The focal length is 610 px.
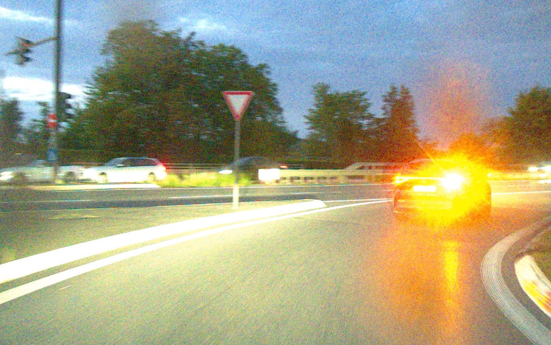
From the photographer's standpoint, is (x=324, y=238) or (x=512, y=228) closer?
(x=324, y=238)

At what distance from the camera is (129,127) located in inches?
1882

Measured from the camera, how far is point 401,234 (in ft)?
43.7

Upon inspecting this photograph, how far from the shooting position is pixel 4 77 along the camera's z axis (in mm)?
12869

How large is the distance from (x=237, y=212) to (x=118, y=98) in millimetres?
38969

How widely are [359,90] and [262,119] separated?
74.8 ft

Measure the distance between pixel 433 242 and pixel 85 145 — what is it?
47410 mm

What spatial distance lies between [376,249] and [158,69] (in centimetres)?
4159

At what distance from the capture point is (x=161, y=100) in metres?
49.8

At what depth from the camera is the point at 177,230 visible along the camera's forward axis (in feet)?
39.3

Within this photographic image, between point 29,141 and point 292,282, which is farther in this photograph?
point 29,141

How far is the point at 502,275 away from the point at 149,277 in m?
4.99

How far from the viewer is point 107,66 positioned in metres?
57.4

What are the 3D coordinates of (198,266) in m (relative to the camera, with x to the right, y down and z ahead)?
(-1.09, 1.27, 8.56)

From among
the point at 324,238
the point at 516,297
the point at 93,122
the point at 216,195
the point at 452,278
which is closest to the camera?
the point at 516,297

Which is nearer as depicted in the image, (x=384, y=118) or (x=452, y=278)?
(x=452, y=278)

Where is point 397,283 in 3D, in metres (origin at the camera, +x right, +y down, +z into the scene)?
(1.59, 1.37, 8.02)

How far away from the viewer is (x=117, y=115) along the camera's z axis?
154 ft

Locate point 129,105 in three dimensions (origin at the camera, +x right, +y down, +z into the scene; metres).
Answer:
(-12.28, -5.38, 50.78)

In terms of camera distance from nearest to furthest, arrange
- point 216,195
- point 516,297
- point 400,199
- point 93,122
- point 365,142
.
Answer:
point 516,297
point 400,199
point 216,195
point 93,122
point 365,142

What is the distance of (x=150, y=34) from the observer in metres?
51.4

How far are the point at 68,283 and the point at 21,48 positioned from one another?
2306cm

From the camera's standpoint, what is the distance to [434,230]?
46.9ft
